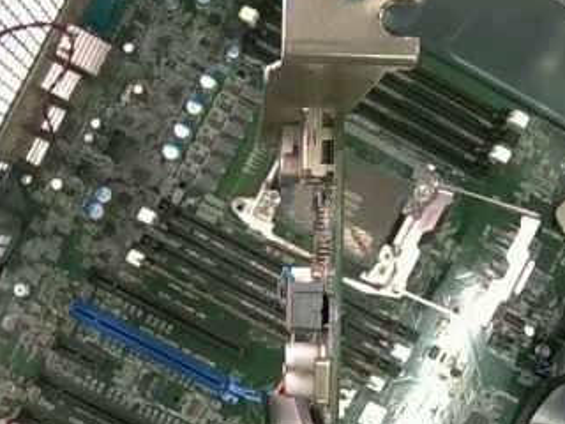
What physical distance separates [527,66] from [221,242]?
17.4 centimetres

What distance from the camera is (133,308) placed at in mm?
361

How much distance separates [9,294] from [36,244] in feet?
0.098

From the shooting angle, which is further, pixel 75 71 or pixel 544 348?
pixel 544 348

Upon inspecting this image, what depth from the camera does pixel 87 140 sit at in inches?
14.20

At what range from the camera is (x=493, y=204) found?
1.137 ft

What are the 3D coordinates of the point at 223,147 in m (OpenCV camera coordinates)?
(-0.031, -0.033, 0.372)

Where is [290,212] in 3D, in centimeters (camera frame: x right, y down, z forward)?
(0.4, 0.1, 37.0)

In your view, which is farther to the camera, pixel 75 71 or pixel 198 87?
pixel 198 87

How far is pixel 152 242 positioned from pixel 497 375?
0.197 meters

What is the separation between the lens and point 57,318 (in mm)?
360

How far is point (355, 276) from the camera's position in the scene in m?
0.369

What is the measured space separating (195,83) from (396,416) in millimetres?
206

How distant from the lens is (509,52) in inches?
13.54

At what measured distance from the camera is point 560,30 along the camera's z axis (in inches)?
11.89

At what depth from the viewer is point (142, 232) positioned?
363 millimetres
